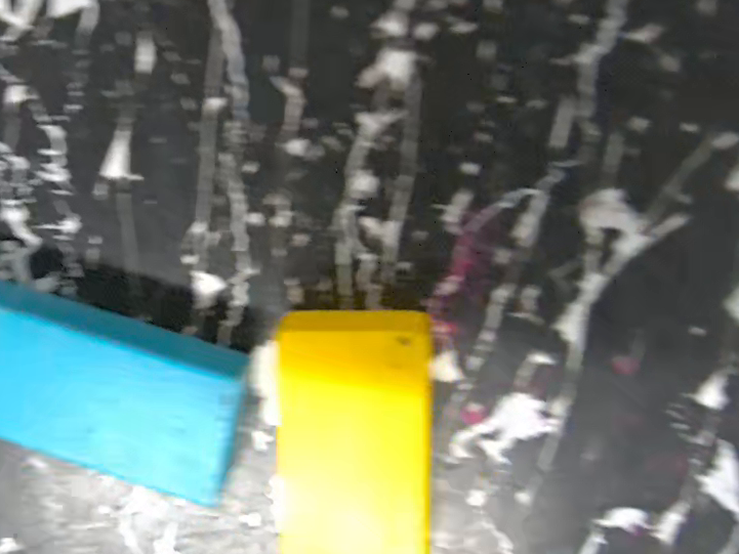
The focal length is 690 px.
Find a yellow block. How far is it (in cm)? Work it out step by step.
Pixel: (354, 439)
Edges: (280, 537), (427, 537)
Size in pixels = 427 − 280 = 147 px
Physical size ≈ 3.0 cm
Distance from the camera = focal length × physical size / size in pixels = 690 × 3.0 / 147 = 14.1 cm
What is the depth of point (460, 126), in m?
0.135
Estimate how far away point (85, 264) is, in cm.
15.6
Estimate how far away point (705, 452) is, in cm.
13.8
